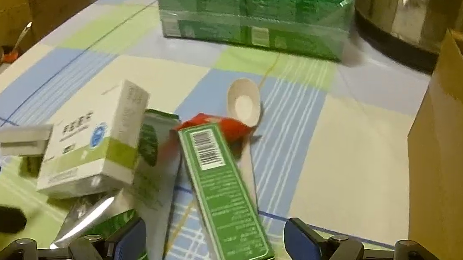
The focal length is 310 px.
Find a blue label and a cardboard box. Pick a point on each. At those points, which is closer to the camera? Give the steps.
Blue label: at (99, 132), depth ≈ 19.5 cm
Cardboard box: at (242, 253), depth ≈ 16.2 cm
Depths: 16.2 < 19.5
Answer: cardboard box
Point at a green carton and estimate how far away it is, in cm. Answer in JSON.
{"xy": [299, 10], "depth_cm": 33.8}
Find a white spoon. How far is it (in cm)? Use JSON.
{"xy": [244, 104], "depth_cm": 31.3}
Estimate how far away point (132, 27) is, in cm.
48.0
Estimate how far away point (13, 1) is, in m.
0.883
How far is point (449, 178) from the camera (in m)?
0.155
